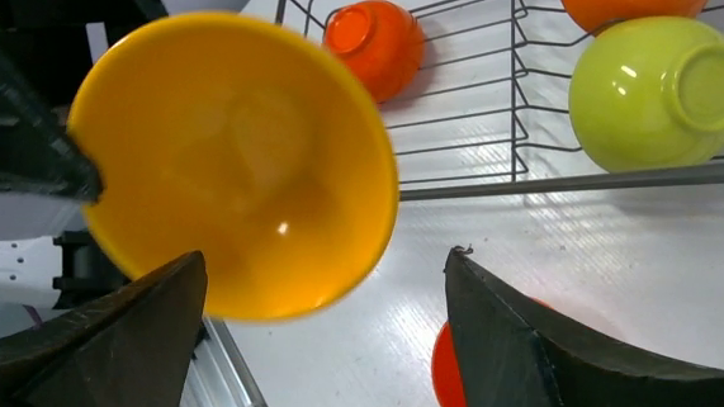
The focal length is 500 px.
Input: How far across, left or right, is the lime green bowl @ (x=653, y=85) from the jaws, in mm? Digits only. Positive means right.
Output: 192
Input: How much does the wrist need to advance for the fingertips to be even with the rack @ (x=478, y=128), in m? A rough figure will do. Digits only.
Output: 0.28
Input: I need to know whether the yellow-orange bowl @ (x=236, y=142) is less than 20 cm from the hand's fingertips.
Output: yes
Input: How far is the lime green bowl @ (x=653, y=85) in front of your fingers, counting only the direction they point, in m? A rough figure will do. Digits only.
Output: 0.17
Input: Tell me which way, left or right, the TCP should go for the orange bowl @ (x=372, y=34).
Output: right
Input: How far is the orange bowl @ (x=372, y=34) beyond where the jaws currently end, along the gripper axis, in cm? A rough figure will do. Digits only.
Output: 35
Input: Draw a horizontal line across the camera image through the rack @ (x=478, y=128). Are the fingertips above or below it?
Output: below
